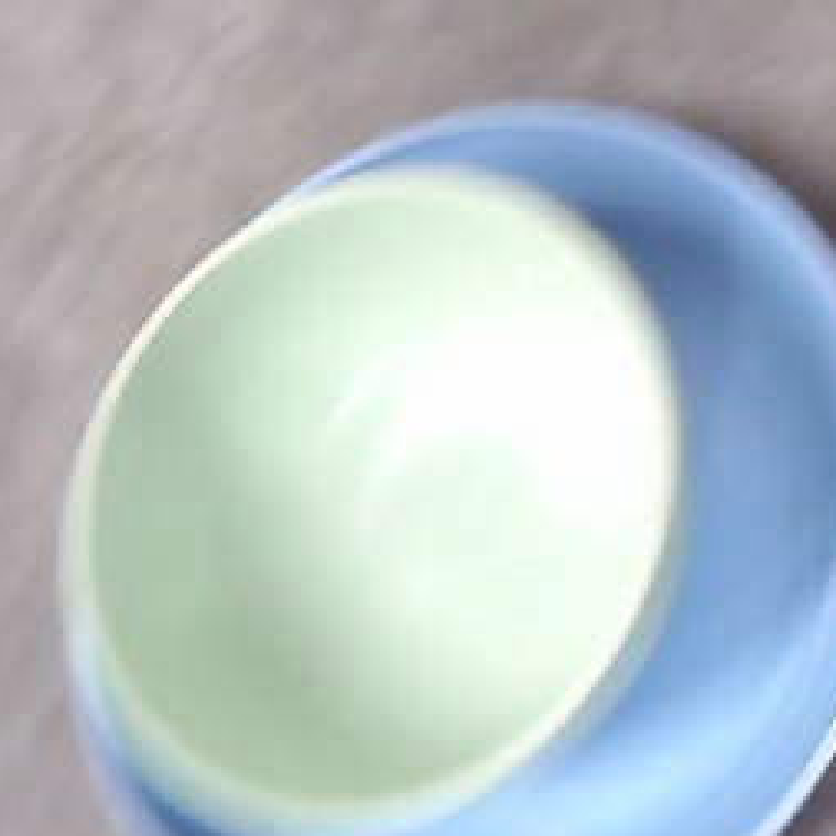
### Find the depth of the green bowl. (Unit: inches)
13.5

### Please work out how wide the green bowl is. (Unit: inches)
5.4

